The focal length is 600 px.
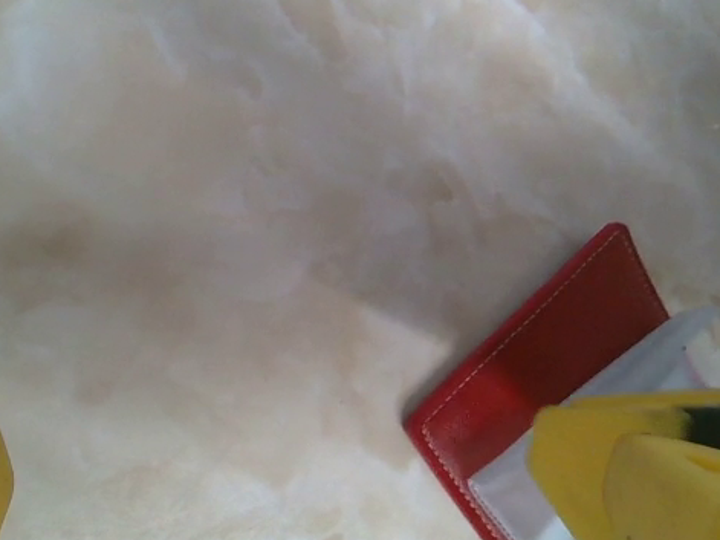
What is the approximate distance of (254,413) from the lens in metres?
0.161

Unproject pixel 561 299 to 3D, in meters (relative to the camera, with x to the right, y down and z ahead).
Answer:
(0.067, 0.009, 0.207)

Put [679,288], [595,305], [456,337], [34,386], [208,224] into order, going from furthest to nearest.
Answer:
[679,288]
[595,305]
[456,337]
[208,224]
[34,386]

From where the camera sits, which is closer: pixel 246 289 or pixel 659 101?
pixel 246 289

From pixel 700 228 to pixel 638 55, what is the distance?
7.1cm

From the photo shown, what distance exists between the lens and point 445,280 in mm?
191

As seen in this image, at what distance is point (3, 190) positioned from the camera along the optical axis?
0.447 ft

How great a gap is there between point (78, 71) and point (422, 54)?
0.344 feet

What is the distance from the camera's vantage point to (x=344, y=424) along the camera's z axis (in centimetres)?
17.3

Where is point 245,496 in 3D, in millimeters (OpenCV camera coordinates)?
(-30, 59, 159)

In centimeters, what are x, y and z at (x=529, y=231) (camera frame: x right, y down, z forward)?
(5.6, -1.3, 20.7)

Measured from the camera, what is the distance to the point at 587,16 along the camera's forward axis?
8.91 inches

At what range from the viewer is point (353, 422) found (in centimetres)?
17.4

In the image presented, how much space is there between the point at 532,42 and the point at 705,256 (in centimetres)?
10.9

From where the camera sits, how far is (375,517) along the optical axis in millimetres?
175

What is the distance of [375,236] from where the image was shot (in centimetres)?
18.1

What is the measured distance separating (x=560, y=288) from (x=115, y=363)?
14.2cm

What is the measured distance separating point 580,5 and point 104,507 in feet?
0.743

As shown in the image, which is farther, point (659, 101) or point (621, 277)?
point (659, 101)

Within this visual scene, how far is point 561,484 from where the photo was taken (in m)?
0.127

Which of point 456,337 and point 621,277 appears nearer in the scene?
point 456,337

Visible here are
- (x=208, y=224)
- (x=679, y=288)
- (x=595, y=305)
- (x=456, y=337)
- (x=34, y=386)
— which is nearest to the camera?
(x=34, y=386)

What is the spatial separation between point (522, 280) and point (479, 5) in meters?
0.094
